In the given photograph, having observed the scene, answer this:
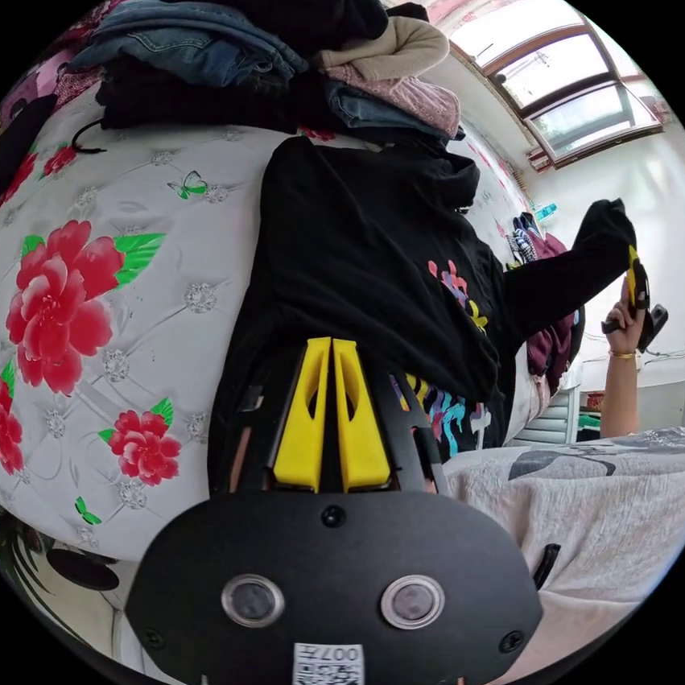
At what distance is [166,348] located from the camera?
8.03 inches

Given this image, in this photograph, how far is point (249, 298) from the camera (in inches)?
9.82

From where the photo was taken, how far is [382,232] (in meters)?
0.335

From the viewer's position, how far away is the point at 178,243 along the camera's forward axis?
218 mm

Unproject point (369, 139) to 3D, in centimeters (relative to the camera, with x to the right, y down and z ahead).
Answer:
(6.7, -47.8, 40.4)

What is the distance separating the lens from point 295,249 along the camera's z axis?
10.46 inches

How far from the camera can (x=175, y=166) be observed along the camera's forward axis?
214 mm

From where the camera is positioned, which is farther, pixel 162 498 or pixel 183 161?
pixel 183 161

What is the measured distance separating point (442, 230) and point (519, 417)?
639mm

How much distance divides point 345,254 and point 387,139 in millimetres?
381

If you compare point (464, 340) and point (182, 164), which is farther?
point (464, 340)

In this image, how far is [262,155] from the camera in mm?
287

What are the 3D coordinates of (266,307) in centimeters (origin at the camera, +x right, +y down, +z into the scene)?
(-8.6, -3.9, 24.7)

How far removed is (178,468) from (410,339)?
0.354 meters

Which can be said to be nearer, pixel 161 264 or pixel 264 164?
pixel 161 264

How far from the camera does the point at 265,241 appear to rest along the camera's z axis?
0.255 meters

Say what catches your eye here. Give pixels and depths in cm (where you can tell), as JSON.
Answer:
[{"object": "black long sleeve", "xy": [369, 269], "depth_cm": 31.8}, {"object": "floral mattress", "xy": [109, 285]}]
